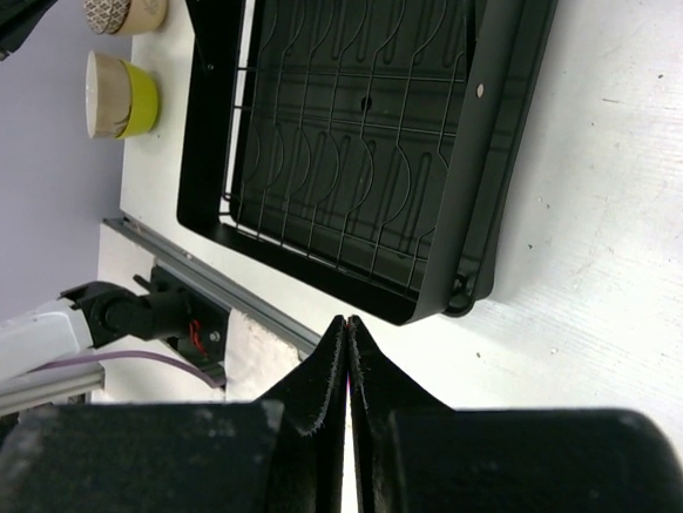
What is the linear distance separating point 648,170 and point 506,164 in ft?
0.286

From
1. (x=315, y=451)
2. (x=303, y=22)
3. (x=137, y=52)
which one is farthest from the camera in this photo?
(x=137, y=52)

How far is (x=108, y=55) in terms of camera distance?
0.633m

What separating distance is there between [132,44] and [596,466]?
0.857m

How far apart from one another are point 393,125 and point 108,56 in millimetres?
465

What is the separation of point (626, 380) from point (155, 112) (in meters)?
0.657

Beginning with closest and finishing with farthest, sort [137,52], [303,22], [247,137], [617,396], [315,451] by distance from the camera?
[315,451], [617,396], [303,22], [247,137], [137,52]

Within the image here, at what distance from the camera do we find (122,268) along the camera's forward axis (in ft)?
2.590

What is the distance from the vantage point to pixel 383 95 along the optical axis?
391mm

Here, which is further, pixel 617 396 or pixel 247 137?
pixel 247 137

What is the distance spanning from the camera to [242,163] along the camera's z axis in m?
0.502

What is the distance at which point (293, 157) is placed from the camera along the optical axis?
0.460 metres

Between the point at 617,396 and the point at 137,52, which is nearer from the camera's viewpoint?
the point at 617,396

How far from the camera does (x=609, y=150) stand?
0.986ft

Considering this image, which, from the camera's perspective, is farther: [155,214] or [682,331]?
[155,214]

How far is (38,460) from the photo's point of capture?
0.105 feet

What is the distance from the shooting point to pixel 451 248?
30.6 centimetres

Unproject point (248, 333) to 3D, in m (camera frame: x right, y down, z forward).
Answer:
(-0.115, 0.095, 0.571)

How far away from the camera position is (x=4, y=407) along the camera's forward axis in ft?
2.448

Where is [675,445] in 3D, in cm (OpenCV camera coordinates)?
(21.4, 12.1, 28.7)

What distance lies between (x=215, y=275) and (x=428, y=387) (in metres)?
0.337

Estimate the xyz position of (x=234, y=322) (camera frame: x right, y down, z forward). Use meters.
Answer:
(-0.136, 0.083, 0.588)

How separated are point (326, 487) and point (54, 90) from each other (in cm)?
82.8
